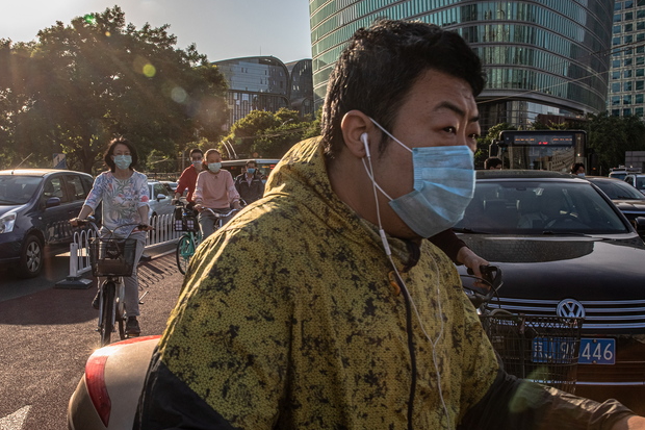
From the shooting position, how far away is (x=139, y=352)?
1.79m

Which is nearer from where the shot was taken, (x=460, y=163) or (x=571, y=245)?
(x=460, y=163)

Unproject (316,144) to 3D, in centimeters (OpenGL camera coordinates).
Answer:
(-1, 17, -136)

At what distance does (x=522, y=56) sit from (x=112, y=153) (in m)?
76.9

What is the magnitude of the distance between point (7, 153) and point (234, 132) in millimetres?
46080

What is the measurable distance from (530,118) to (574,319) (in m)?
77.6

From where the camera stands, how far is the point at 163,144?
92.2 ft

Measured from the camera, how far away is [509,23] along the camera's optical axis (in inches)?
2898

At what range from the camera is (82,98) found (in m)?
26.6

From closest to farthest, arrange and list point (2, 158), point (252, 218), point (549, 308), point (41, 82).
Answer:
point (252, 218), point (549, 308), point (41, 82), point (2, 158)

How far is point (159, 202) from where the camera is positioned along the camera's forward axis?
16780 millimetres

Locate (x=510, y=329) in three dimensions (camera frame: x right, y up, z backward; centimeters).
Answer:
(80, -49, -248)

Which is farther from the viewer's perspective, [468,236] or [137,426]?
[468,236]

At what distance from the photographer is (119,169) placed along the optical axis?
211 inches

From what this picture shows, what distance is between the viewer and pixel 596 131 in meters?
64.2

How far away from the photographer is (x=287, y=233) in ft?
3.66

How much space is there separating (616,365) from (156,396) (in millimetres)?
3555

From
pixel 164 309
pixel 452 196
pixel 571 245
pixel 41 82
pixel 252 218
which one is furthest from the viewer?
pixel 41 82

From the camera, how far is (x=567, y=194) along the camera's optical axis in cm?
568

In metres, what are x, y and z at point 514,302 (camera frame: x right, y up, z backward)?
(1.28, -0.58, -3.86)

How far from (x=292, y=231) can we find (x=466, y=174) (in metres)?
0.56

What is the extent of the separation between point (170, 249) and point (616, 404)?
1201 centimetres

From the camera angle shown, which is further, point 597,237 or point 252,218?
point 597,237
